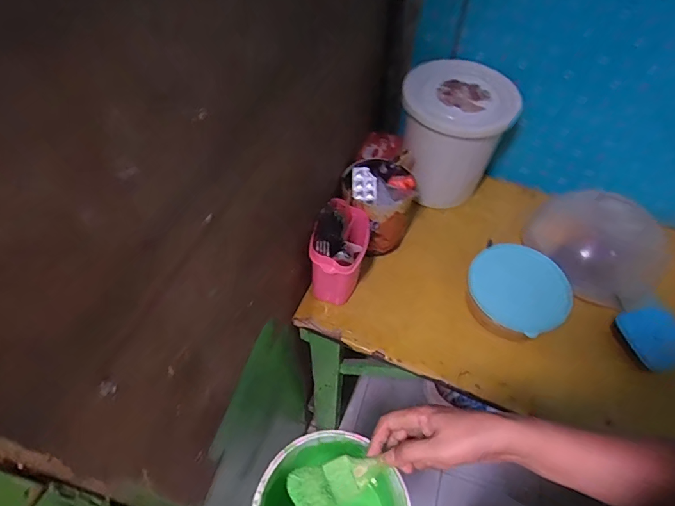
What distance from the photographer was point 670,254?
859 mm

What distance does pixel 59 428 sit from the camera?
285 millimetres

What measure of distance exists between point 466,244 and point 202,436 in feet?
2.359

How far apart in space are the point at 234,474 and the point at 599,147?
3.643ft

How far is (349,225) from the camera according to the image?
2.600 feet

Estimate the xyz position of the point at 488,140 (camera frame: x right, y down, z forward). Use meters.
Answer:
(0.309, -0.229, 0.833)

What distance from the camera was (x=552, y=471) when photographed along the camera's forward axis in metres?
0.417

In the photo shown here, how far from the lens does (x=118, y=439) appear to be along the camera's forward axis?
1.169ft

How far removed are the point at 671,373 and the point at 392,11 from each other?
958 mm

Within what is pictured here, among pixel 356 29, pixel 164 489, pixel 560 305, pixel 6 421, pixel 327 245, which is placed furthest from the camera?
pixel 356 29

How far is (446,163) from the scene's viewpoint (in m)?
0.944

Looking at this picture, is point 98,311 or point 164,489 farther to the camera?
point 164,489

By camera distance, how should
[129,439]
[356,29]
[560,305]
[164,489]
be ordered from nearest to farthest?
1. [129,439]
2. [164,489]
3. [560,305]
4. [356,29]

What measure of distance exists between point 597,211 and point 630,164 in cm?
24.1

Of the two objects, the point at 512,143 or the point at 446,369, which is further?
the point at 512,143

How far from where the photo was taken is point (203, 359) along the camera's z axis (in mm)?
461

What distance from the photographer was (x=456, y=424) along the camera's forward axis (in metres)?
0.433

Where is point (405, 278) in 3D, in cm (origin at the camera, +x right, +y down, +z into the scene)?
(15.6, 5.8, 94.1)

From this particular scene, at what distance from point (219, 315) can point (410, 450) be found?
257 mm

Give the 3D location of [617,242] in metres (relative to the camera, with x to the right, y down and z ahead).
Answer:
(0.609, -0.023, 0.888)

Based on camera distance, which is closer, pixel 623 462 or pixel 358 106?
pixel 623 462

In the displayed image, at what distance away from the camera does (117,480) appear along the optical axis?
0.369 meters

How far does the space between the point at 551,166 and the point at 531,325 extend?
0.450 meters
